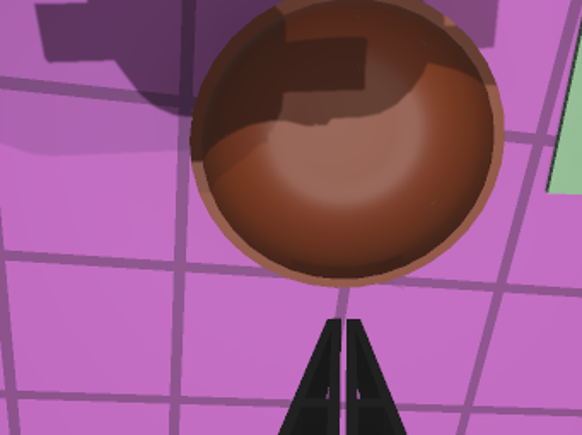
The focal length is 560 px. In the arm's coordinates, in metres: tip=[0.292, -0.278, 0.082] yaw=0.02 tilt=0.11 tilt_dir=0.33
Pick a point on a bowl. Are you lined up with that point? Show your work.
Bowl: at (347, 137)
Where the gripper would land: (318, 174)
Error right in the picture ≈ 0.009 m
Error up in the picture ≈ 0.013 m
Picture right, in the arm's axes = (cos(yaw), sin(yaw)) = (cos(0.02), sin(0.02)) = (1.000, 0.020)
Picture up, in the arm's axes = (-sin(yaw), cos(yaw)) = (-0.020, 1.000)
Move = error right * picture right + error up * picture up = 0.009 * (1.000, 0.020) + 0.013 * (-0.020, 1.000) = (0.009, 0.013) m
Goal = tip + move = (0.292, -0.278) + (0.009, 0.013) = (0.301, -0.265) m
Distance to move = sqrt(0.009^2 + 0.013^2) = 0.016 m
Lined up (within 0.02 m)? 0.016 < 0.02, so yes
